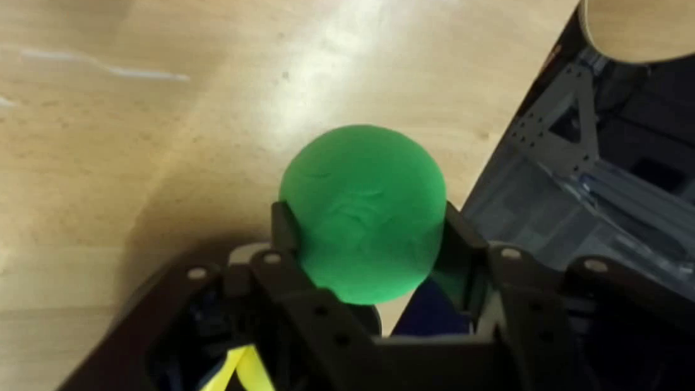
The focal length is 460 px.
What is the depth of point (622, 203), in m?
1.363
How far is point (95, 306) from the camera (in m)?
0.258
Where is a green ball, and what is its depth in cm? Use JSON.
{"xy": [363, 213], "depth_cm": 14.2}
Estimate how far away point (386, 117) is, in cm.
26.2
